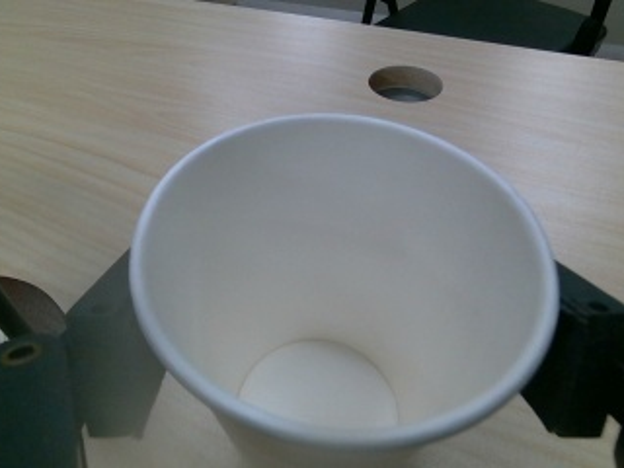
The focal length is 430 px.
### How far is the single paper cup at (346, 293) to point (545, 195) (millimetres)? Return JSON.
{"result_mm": 148}

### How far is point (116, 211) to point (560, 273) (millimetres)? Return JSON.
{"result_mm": 193}

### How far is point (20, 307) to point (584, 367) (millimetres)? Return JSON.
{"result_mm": 176}

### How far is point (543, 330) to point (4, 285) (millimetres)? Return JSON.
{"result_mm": 183}

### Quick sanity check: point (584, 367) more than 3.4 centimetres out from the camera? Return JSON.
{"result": true}

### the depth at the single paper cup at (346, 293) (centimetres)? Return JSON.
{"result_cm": 11.9}

